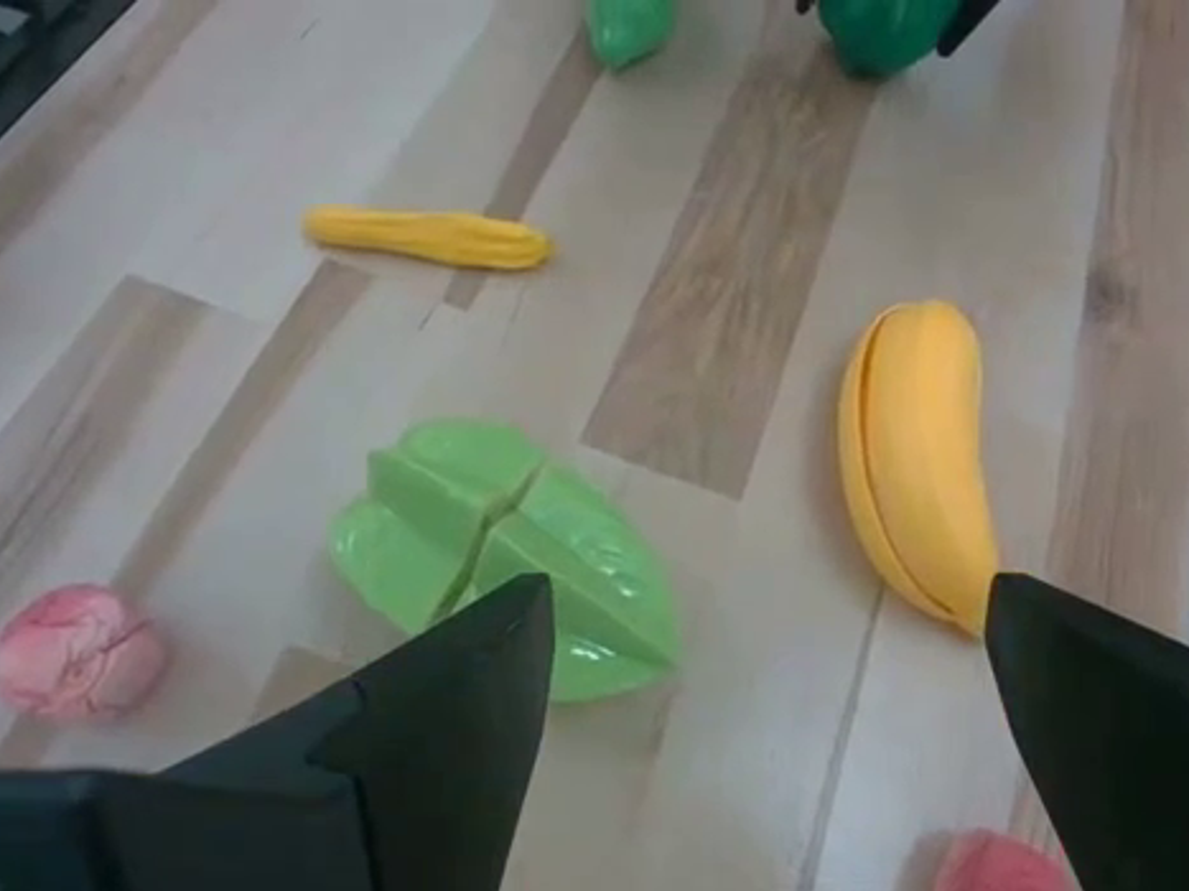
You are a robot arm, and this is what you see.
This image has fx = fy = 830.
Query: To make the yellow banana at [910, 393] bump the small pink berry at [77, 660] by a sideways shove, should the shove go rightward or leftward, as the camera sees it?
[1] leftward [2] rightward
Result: 1
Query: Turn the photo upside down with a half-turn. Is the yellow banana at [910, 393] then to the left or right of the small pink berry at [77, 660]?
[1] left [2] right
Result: 1
